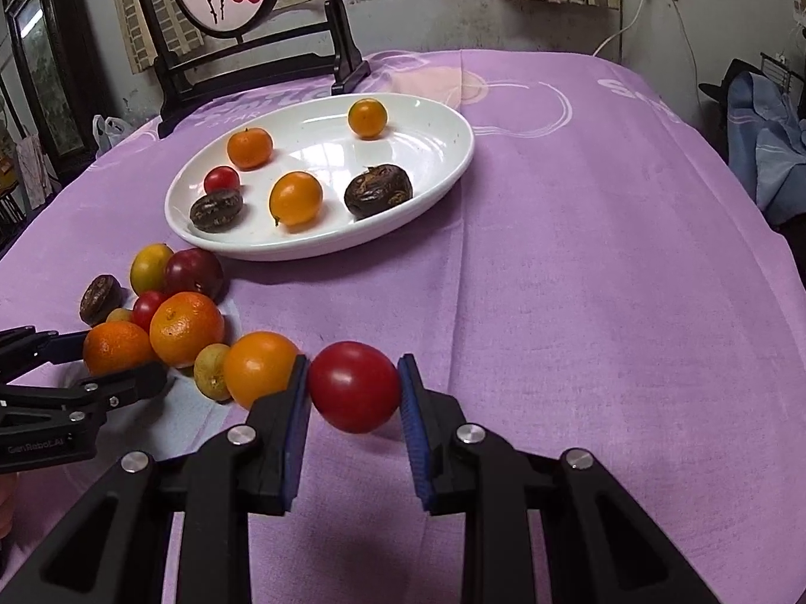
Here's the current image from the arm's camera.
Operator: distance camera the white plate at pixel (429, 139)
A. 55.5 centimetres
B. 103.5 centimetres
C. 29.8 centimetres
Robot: C. 29.8 centimetres
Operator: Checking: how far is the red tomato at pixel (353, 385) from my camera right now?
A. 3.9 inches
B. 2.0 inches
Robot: A. 3.9 inches
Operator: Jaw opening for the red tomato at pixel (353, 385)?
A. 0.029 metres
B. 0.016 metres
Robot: A. 0.029 metres
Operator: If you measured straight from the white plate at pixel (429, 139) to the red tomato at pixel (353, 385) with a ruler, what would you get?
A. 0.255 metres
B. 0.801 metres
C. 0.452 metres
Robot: A. 0.255 metres
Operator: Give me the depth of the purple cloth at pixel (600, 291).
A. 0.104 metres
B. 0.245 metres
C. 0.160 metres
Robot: C. 0.160 metres
